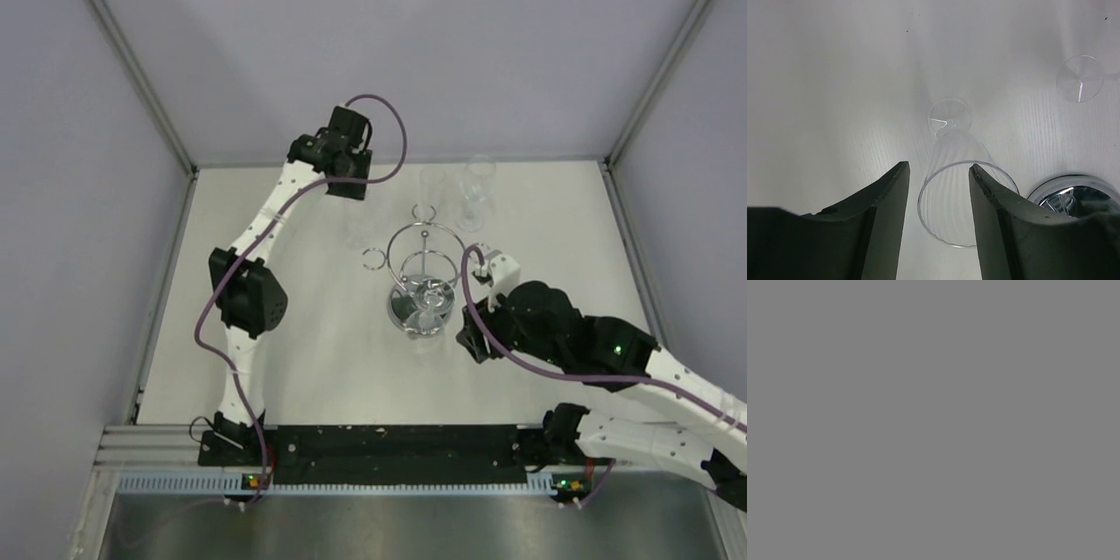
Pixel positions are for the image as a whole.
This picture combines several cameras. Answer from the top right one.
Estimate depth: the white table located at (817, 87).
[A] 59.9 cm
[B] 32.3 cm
B
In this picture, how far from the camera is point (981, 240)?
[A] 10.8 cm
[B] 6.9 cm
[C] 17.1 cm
A
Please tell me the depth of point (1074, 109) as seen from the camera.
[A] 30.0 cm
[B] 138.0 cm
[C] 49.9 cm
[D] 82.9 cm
A
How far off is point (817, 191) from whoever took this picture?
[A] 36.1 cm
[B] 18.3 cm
A
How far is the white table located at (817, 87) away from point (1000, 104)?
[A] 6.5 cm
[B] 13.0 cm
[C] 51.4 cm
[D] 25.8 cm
D
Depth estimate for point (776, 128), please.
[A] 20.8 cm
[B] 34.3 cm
B
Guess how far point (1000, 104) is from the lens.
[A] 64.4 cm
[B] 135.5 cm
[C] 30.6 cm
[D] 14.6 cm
C
